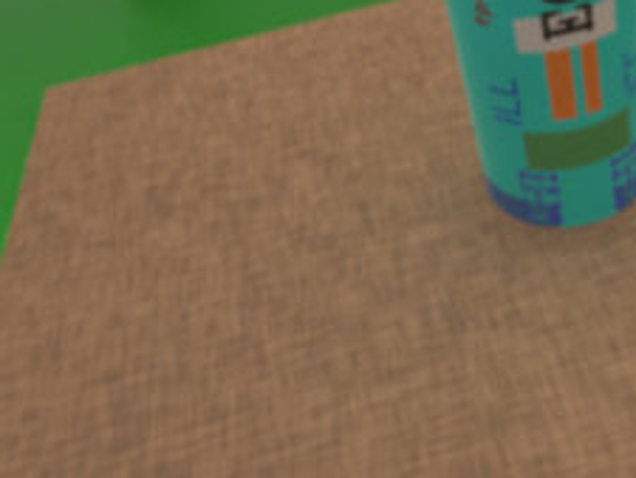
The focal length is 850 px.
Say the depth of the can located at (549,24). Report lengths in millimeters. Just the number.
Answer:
243
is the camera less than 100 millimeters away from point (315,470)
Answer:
no
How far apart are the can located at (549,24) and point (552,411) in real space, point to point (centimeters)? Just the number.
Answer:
11.9
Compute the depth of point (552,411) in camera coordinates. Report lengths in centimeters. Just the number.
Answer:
25.4
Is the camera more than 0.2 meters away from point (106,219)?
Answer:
yes
